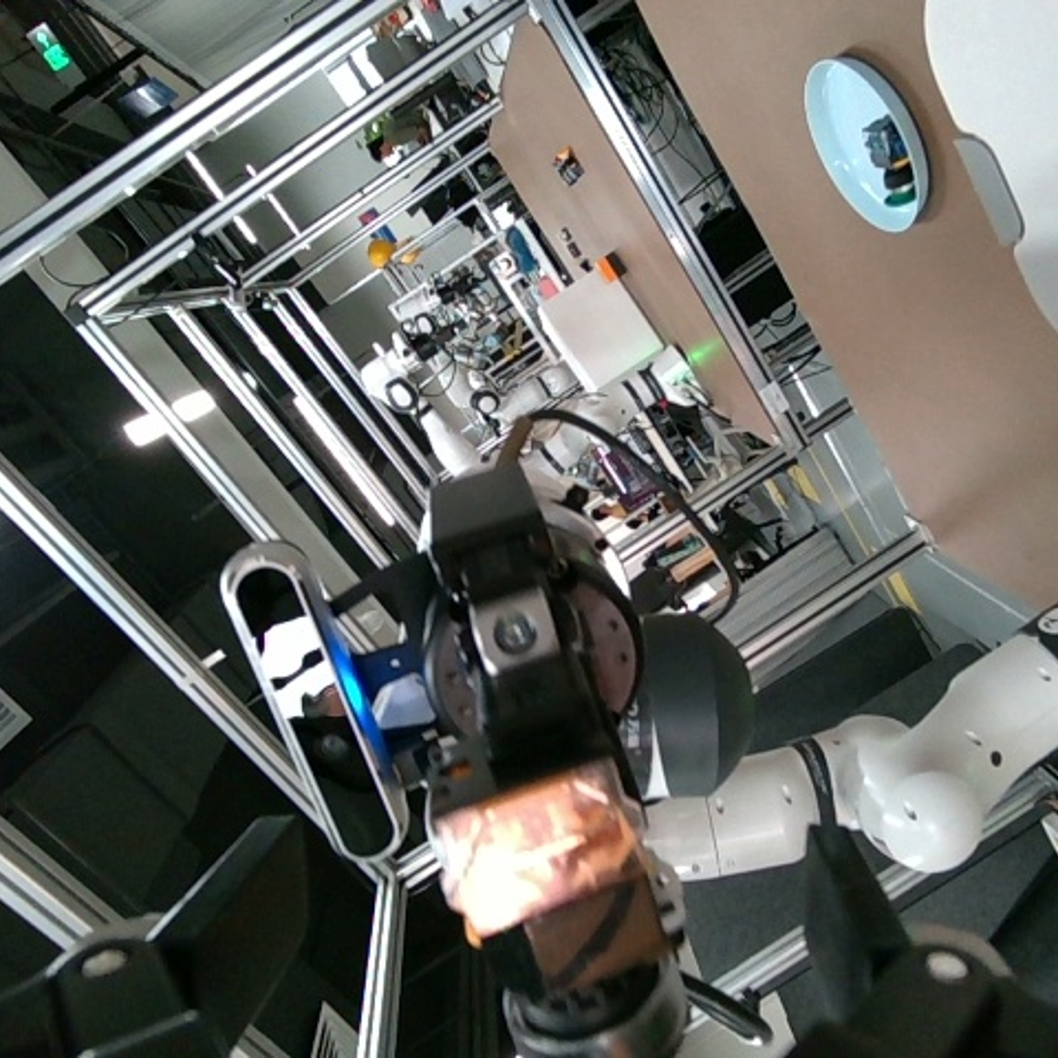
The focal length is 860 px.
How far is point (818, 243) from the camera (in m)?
1.165
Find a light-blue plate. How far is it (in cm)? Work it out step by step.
Pixel: (845, 93)
Endpoints: (831, 59), (906, 228)
Apparent span = sqrt((906 - 831)^2 + (228 - 59)^2) = 185 px
Actual span: about 17.9 cm
Depth = focal length * actual span / apparent span = 860 * 17.9 / 185 = 83.2 cm
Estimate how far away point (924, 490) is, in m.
1.394
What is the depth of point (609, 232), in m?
2.695
